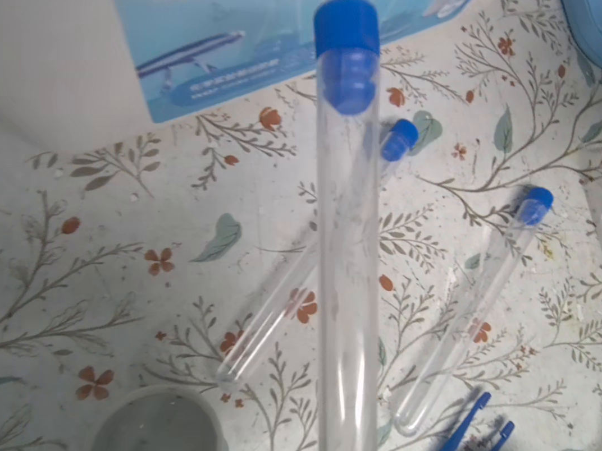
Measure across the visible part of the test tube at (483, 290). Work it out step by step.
True size: about 15.8 cm
Opposite edges: (398, 431), (545, 189)
Apparent size = sqrt((545 - 398)^2 + (431 - 189)^2) = 283 px
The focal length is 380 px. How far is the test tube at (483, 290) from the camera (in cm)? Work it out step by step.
Depth = focal length * true size / apparent size = 380 * 15.8 / 283 = 21.2 cm
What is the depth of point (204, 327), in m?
0.17
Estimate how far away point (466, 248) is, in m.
0.22
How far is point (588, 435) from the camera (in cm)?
23.0
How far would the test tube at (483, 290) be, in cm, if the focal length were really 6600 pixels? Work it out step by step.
Depth = focal length * true size / apparent size = 6600 * 15.8 / 283 = 368.5 cm
